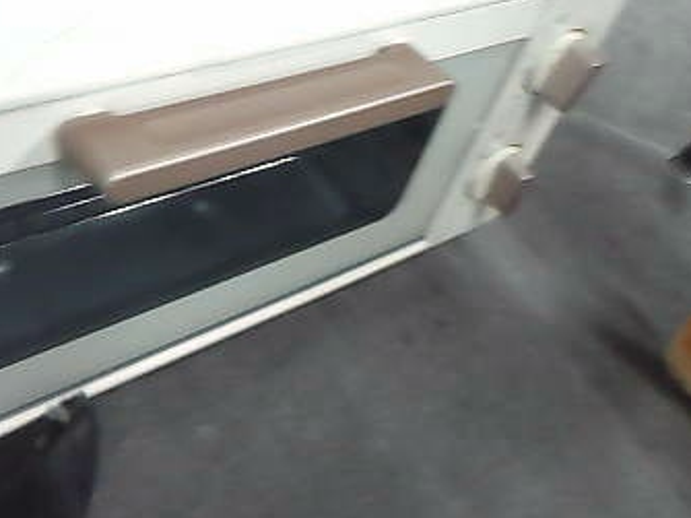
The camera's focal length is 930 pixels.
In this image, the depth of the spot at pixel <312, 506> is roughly 0.421m.
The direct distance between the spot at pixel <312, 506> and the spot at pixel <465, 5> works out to 0.225m.
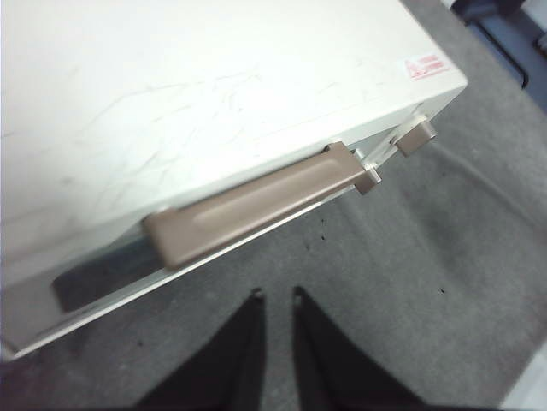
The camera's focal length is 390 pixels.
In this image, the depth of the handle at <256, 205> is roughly 0.202m.
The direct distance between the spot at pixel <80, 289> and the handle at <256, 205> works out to 0.116m.
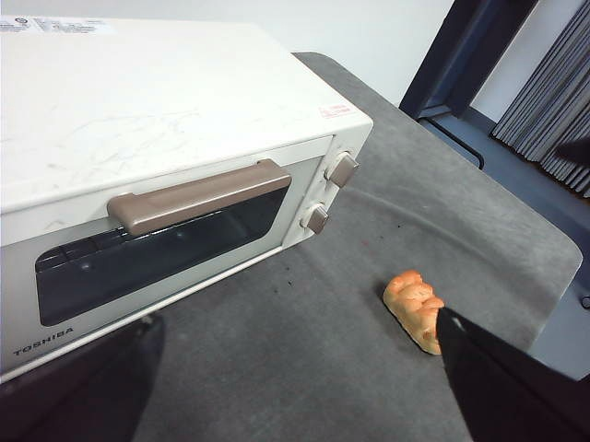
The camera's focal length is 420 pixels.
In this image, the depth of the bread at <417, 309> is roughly 0.503m.
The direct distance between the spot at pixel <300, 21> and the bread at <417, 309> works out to 0.825m.
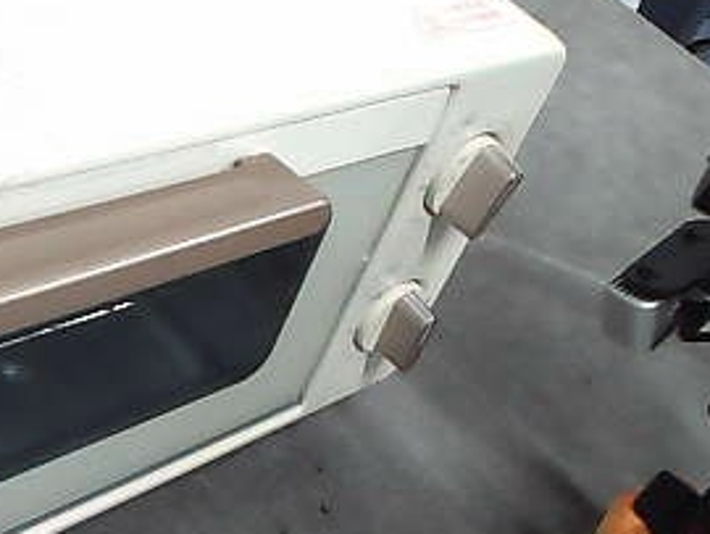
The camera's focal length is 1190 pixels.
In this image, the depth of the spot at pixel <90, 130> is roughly 0.299m.
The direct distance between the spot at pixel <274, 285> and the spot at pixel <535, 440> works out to 0.221m.
